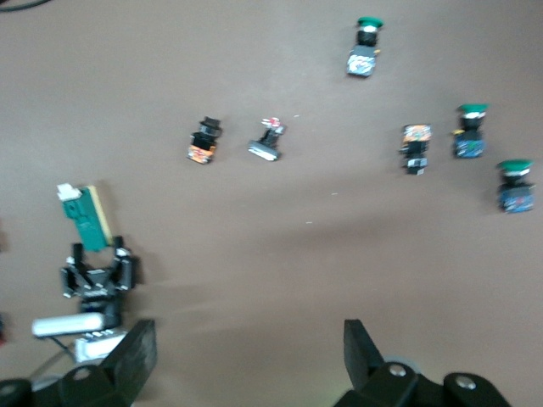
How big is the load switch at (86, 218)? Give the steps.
True span ≈ 12.6 cm
Edges: (75, 187), (99, 251)
Span in pixels = √((99 − 75)² + (251 − 187)²) = 68 px
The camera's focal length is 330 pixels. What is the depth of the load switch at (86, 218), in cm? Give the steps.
Distance = focal length × true span / span in pixels = 330 × 12.6 / 68 = 61.1 cm
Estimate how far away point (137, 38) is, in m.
0.544
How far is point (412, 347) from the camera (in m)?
0.604
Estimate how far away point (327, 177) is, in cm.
55.3
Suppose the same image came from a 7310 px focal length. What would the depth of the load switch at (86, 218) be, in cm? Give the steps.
Distance = focal length × true span / span in pixels = 7310 × 12.6 / 68 = 1354.5 cm
